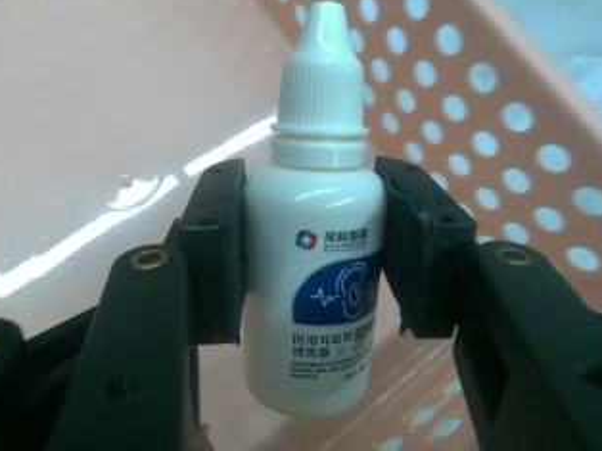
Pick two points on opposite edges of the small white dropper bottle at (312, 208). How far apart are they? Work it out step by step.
True span ≈ 3.2 cm
Opposite edges: (245, 205), (385, 212)
Span in the image = √((385 - 245)² + (212 - 205)²) = 140 px
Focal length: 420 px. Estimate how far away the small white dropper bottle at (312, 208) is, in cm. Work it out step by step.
Depth = focal length · true span / span in the image = 420 · 3.2 / 140 = 9.6 cm
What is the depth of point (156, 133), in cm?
17.6
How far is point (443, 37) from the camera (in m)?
0.123
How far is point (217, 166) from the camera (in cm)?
11.2
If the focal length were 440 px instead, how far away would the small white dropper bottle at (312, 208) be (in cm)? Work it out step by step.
Depth = focal length · true span / span in the image = 440 · 3.2 / 140 = 10.1 cm
